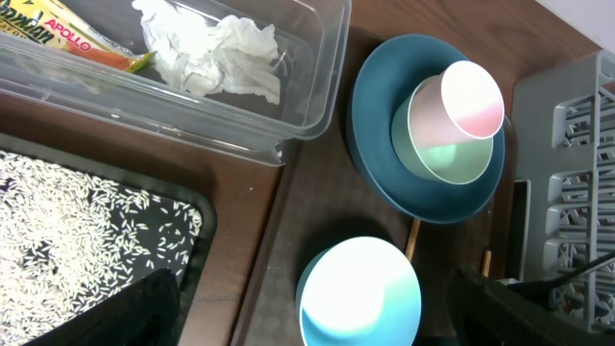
**Question:** Which side of the frame should the pale green bowl @ (x=454, y=163) be slid toward to align with the gripper?
**Answer:** left

**Question:** On the screen, which way vertically is the pale green bowl @ (x=454, y=163) from the pink cup? Up or down?
**Answer:** down

**Question:** Must the pink cup go left or right to be in the horizontal centre of the picture?
**Answer:** left

**Question:** i'm wondering: would 10 cm forward leave the fingertips short of the pink cup? (Y/N)
**Answer:** Y

